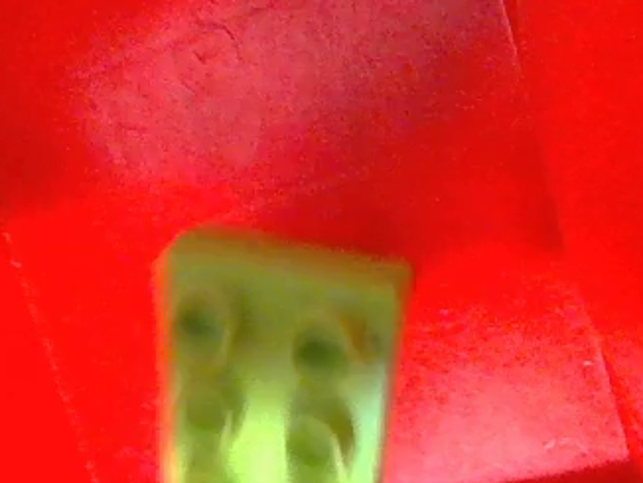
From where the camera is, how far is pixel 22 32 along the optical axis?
13.8 centimetres

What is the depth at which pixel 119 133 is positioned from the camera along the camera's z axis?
0.451 ft

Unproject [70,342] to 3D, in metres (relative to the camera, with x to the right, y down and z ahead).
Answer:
(-0.048, 0.019, 0.143)

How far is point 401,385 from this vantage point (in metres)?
0.136

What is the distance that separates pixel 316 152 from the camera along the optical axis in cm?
13.4

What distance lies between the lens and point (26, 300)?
14.2cm

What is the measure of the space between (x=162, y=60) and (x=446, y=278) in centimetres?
6.2

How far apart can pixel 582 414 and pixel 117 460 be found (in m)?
0.086

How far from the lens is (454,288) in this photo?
5.24 inches

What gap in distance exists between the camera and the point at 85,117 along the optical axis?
13.8 centimetres

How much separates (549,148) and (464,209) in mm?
16

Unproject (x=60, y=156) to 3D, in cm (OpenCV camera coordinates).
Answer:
(-4.8, -1.6, 14.0)

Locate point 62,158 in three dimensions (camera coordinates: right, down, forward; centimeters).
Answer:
(-4.8, -1.5, 14.0)

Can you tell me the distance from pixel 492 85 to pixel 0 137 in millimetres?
88

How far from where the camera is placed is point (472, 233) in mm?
132

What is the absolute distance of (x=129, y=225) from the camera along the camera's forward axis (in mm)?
140

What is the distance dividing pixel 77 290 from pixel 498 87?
0.269 feet
